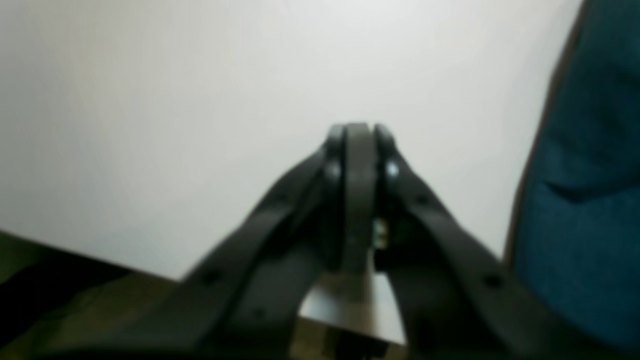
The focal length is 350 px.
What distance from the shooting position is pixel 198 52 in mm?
108

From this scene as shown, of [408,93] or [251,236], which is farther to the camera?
[408,93]

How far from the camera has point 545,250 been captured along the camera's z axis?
0.383 feet

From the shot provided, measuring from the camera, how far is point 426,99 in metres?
0.110

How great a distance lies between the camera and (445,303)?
6.7cm

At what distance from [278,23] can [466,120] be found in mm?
67

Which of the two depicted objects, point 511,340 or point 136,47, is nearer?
point 511,340

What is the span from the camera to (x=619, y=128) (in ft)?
0.334

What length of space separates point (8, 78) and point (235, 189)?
73 mm

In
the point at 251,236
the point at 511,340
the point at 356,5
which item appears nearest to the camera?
the point at 511,340

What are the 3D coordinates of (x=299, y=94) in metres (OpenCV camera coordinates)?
(-0.006, -0.027, 0.110)

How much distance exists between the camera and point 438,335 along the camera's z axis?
0.232ft

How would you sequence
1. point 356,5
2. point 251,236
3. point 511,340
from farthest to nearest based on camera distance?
point 356,5 → point 251,236 → point 511,340

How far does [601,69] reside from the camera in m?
0.102

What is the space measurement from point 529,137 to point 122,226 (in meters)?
0.138

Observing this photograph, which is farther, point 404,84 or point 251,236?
point 404,84

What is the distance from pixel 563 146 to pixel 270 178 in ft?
0.325

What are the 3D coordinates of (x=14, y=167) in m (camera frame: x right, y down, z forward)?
(-0.094, -0.004, 0.117)

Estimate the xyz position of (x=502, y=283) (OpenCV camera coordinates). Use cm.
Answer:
(3.2, 1.8, 6.0)

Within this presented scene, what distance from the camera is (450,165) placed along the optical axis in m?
0.115

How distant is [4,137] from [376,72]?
116 millimetres

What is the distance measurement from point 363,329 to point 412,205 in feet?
0.223

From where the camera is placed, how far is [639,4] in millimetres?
97
